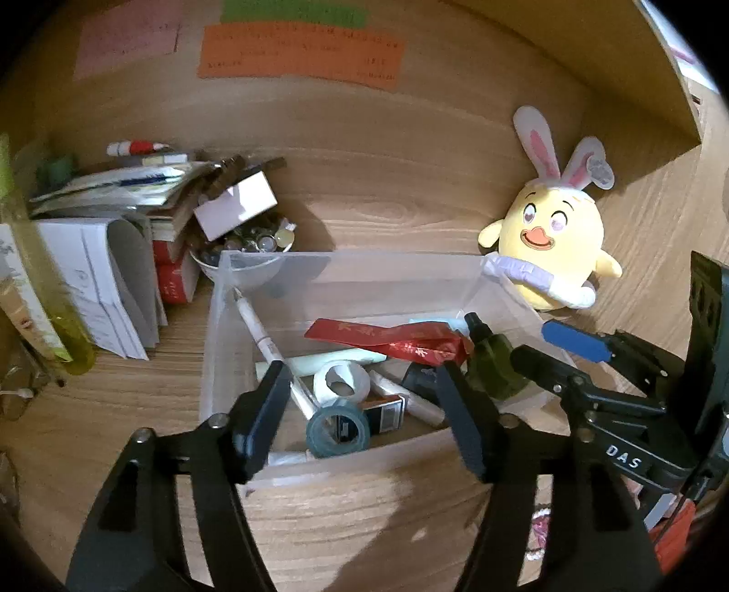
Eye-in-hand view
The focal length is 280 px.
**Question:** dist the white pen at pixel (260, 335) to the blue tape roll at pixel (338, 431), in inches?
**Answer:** roughly 3.5 inches

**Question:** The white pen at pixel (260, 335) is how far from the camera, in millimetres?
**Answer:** The camera is 195 millimetres from the white pen at pixel (260, 335).

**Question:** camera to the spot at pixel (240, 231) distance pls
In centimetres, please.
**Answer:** About 24.3 centimetres.

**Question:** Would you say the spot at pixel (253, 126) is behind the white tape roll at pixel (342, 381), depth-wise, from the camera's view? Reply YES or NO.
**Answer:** YES

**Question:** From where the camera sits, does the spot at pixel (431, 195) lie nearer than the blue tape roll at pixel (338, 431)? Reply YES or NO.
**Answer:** NO

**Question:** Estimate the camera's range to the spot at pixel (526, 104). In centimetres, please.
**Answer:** Estimated at 26.8 centimetres.

